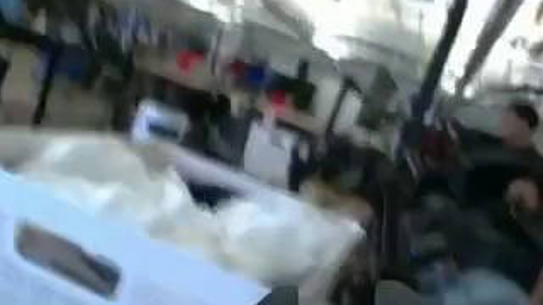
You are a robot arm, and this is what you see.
From the camera, how far is the point at column 134, row 255? Roughly is fine.

Roughly 34 centimeters.

Estimate depth: the point at column 19, row 275. Roughly is fine.

The camera is 36 centimeters from the point at column 19, row 275.

Which is the more distant of the point at column 53, row 146 and the point at column 180, row 258?

It would be the point at column 53, row 146.

What distance is the point at column 202, row 288 from the camera at? Roughly is fine.

Approximately 33 centimeters.

Camera-to-point at column 77, row 219 range? Roughly is fine.

35 centimeters.

